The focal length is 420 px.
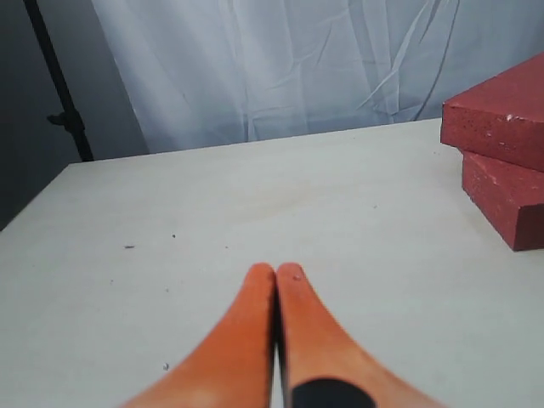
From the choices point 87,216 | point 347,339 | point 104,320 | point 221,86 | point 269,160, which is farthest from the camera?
point 221,86

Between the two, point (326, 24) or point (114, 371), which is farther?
point (326, 24)

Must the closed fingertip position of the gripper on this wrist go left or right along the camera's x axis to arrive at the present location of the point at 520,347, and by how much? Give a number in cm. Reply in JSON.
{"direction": "right", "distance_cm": 17.7}

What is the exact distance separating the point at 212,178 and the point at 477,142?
1.124 ft

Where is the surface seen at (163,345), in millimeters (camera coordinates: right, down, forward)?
(-90, 135, 354)

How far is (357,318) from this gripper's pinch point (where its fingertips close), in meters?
0.250

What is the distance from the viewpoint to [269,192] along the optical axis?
21.47 inches

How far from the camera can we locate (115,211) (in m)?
0.566

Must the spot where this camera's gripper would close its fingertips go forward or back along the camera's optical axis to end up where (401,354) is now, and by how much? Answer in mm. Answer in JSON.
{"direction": "forward", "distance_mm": 192}

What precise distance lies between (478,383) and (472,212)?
20.7 cm

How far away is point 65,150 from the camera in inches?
32.04

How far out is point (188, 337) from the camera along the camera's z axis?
358 millimetres

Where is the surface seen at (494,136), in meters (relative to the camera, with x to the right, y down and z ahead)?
(0.229, -0.050, 0.432)

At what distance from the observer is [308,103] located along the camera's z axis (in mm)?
712

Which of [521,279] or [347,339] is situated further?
[521,279]

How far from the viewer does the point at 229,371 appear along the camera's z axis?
0.221ft

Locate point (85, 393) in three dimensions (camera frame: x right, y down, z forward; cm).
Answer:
(-14.3, 16.0, 32.6)

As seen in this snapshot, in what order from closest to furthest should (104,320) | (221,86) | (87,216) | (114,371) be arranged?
(114,371) < (104,320) < (87,216) < (221,86)

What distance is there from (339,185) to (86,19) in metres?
0.485

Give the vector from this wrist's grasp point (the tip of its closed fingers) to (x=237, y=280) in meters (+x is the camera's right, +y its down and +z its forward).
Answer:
(-0.034, 0.061, 0.289)

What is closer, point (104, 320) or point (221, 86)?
point (104, 320)

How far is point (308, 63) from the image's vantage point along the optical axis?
68.0 centimetres

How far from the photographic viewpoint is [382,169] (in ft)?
1.817

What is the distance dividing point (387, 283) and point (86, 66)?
0.607m

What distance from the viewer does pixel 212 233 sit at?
485mm

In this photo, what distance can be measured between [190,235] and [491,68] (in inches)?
21.25

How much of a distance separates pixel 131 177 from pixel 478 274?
1.630ft
